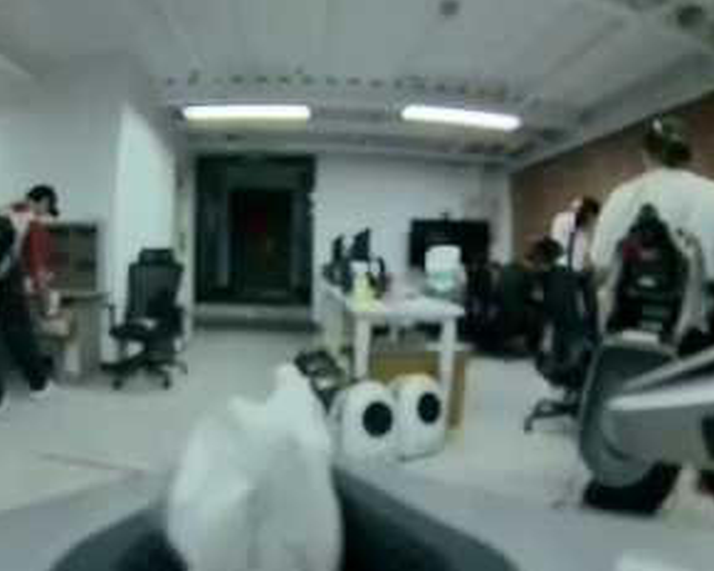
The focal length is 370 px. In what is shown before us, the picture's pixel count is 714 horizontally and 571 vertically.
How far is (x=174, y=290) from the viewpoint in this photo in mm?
2806

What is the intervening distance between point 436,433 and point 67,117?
3597mm

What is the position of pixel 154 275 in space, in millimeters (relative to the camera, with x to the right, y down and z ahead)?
(-1645, -75, 2739)

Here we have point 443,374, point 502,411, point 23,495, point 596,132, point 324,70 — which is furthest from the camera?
point 596,132

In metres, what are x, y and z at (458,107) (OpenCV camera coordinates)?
(1.100, -1.818, 3.685)

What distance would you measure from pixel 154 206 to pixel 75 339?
167.3cm

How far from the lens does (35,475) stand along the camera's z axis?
114.8cm

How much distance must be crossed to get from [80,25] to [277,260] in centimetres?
334.6

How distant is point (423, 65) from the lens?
326.9cm

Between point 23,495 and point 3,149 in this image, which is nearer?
point 23,495

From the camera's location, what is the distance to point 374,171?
15.827 ft

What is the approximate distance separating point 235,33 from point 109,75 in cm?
115.6

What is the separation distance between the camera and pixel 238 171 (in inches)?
176.01

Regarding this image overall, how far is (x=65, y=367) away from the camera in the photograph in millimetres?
2179

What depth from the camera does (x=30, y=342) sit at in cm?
176.6

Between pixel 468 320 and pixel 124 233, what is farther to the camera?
pixel 468 320

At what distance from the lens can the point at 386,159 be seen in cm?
486.5

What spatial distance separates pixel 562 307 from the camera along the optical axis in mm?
2084

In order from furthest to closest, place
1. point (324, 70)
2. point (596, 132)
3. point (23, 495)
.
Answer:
point (596, 132)
point (324, 70)
point (23, 495)

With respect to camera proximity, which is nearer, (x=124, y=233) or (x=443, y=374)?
(x=443, y=374)

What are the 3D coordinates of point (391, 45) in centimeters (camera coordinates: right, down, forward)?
(36.9, -203.9, 290.1)

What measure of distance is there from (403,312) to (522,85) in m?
3.13

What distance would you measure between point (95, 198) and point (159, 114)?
134.2 centimetres
